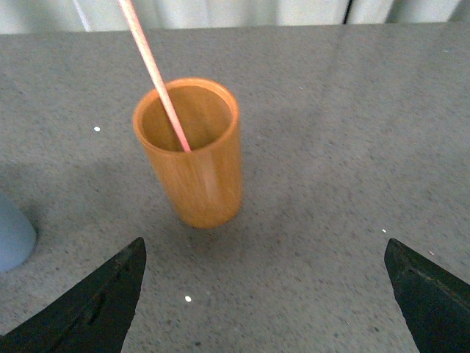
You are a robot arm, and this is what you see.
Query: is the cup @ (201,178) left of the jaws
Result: Yes
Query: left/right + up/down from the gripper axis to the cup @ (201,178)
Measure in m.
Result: Shift 0.033 metres left and 0.037 metres down.
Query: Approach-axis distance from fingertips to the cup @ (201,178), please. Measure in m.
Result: Something like 0.112 metres.
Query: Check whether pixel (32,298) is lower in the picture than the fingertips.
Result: Yes.
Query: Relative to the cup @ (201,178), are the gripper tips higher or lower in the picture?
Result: The gripper tips are lower in the picture.
